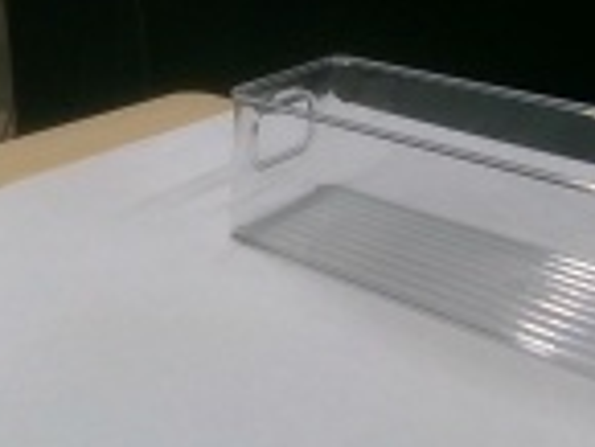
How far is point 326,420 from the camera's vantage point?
0.31 m

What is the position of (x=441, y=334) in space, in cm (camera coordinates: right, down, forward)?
(5.5, 4.3, 36.9)

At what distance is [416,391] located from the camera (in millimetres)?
329

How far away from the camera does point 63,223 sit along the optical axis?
42.3 centimetres

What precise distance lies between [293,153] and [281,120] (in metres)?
0.02

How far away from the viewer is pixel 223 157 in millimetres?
526

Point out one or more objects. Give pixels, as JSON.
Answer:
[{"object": "long clear plastic tray", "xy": [584, 215]}]

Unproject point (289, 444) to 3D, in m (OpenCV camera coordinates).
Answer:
(-0.004, 0.071, 0.293)

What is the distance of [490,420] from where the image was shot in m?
0.32

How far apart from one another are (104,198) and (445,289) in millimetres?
182

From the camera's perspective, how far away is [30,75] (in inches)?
55.50

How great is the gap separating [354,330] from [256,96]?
11.7cm

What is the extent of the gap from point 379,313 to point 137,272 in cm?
10.5

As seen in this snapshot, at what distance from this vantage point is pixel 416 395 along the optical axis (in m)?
0.33

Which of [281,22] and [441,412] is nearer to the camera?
[441,412]

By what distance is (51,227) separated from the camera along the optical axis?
1.373 feet

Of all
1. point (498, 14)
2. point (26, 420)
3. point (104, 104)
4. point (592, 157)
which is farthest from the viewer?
point (104, 104)

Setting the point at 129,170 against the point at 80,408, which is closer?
the point at 80,408
